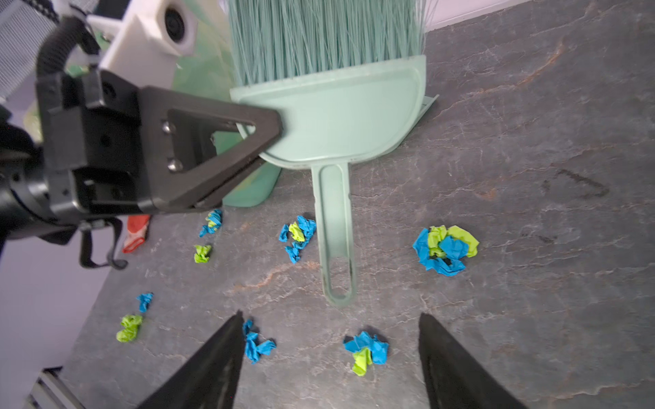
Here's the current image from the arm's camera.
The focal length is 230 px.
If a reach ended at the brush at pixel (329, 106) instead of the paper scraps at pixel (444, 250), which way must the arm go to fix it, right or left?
right
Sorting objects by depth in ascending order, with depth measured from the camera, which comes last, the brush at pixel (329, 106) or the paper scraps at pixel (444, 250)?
the paper scraps
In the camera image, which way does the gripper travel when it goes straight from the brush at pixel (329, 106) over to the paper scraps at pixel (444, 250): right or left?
right
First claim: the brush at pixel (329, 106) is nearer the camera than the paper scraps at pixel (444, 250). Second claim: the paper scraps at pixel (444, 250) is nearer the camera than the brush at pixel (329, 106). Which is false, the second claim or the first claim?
the second claim
